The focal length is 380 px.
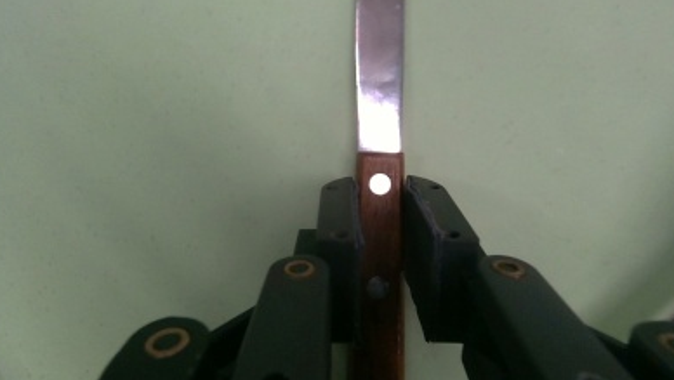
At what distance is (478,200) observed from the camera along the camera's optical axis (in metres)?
0.112

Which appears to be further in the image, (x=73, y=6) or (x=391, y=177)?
(x=73, y=6)

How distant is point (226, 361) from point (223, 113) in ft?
0.260

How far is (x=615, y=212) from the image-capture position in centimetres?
10.8

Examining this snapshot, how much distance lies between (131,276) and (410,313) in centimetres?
8.7

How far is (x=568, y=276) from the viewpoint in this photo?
0.354ft

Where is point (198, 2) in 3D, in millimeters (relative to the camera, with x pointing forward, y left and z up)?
(123, 45, 61)

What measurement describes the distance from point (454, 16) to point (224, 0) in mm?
73

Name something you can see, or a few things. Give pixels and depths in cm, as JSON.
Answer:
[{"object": "knife", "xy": [377, 92], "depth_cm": 10.3}]

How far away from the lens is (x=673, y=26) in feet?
0.360

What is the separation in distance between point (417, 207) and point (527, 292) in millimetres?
28

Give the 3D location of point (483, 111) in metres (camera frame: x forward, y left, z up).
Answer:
(0.113, -0.045, 0.024)

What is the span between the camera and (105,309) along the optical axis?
11.9 cm

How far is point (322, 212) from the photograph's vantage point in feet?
0.267

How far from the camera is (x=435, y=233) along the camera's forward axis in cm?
7.2

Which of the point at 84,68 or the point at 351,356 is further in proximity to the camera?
the point at 84,68

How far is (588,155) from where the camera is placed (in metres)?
0.110

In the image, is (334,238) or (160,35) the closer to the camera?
(334,238)
